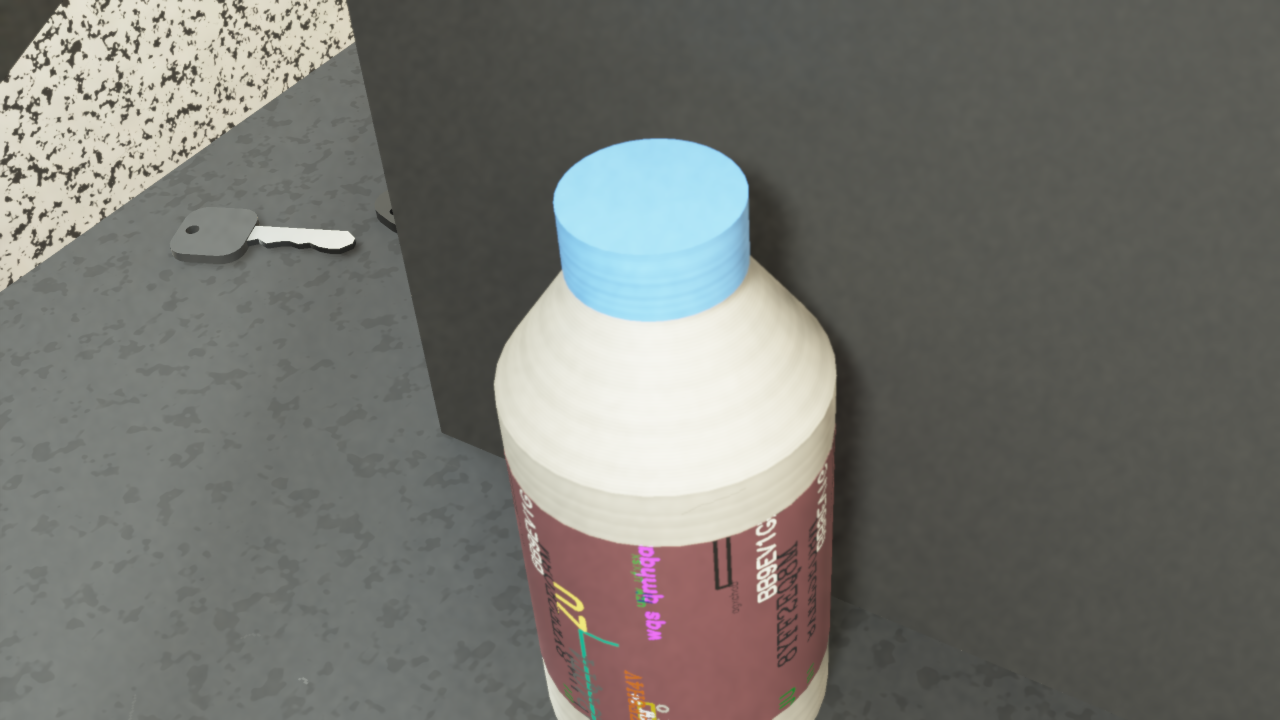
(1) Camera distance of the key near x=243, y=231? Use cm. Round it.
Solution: 43
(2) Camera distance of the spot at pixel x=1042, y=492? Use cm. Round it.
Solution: 27
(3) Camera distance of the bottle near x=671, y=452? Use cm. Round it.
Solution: 23
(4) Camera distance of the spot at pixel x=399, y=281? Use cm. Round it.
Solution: 41
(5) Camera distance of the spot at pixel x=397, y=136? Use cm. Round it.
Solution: 31
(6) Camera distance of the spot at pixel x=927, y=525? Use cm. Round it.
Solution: 29
